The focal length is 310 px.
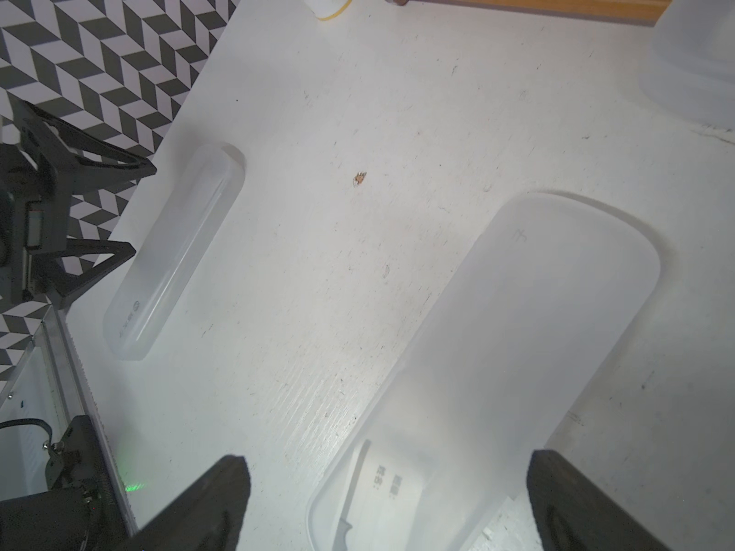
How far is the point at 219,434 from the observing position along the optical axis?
225 mm

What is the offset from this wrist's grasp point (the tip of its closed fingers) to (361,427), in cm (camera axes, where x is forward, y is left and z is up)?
(8.8, 0.5, -3.1)

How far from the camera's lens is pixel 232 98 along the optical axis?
1.096ft

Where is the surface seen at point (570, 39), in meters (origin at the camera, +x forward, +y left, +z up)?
(0.187, -0.117, 0.128)

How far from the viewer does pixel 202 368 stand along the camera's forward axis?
250 mm

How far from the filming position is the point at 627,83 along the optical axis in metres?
0.168

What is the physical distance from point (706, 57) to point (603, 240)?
0.249 feet

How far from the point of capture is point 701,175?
14.5cm

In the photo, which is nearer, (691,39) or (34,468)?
(691,39)

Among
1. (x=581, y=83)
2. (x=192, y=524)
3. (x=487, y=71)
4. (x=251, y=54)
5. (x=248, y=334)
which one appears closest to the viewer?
(x=192, y=524)

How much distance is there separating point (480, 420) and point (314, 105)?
25.8cm

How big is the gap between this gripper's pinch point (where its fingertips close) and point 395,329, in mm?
99

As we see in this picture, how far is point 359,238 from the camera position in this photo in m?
0.215

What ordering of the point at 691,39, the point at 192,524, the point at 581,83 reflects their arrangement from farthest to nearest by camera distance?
the point at 581,83, the point at 691,39, the point at 192,524

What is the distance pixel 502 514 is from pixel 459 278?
10.8cm

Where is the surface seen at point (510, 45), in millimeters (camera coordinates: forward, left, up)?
(203, -90, 136)

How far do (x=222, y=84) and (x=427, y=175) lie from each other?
294 mm

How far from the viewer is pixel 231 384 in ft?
0.760

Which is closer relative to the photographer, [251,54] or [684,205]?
[684,205]

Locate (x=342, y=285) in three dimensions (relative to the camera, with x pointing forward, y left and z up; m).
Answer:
(0.212, 0.017, -0.007)

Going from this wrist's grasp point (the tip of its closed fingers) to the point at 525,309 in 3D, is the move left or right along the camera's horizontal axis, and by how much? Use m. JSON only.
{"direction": "right", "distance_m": 0.079}

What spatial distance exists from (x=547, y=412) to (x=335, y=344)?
12.1cm

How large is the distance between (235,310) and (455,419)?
7.21 inches

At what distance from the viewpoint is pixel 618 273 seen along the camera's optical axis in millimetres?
148

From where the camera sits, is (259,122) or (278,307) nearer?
(278,307)

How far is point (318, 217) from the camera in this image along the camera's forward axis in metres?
0.237

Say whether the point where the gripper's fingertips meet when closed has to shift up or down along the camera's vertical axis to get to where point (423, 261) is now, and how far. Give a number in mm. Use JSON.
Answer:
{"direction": "up", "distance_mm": 61}
